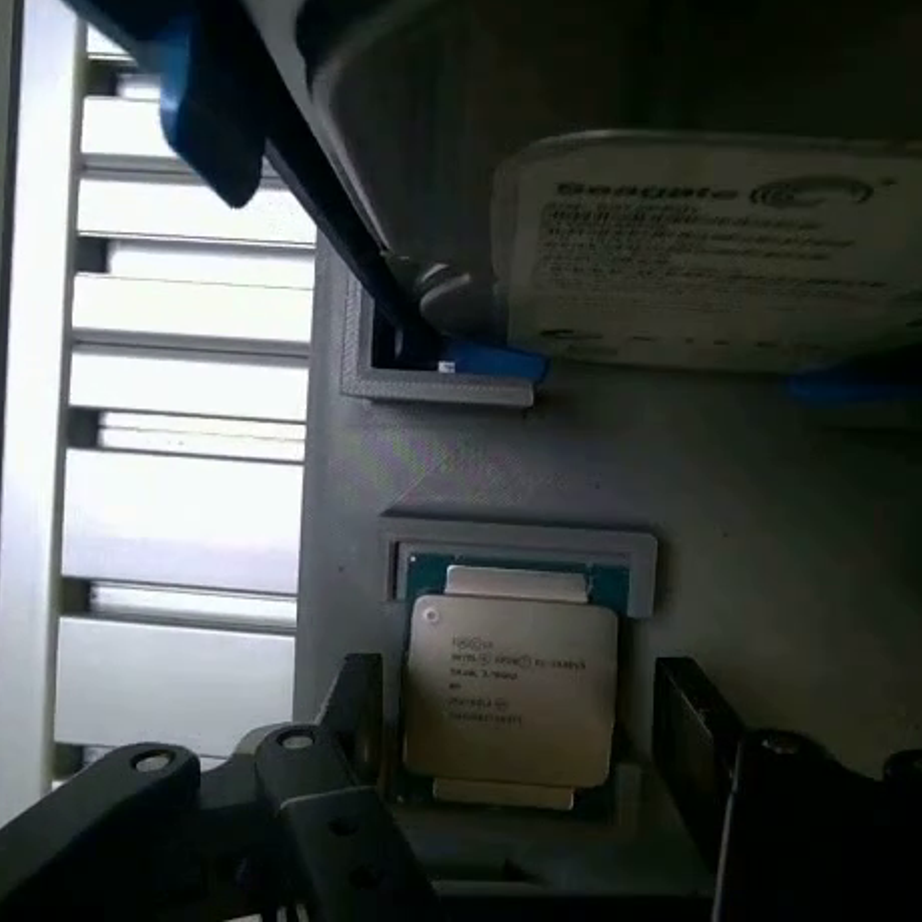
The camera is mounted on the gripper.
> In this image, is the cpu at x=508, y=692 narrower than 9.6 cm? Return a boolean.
True
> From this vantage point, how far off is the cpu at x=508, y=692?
Around 15.4 cm
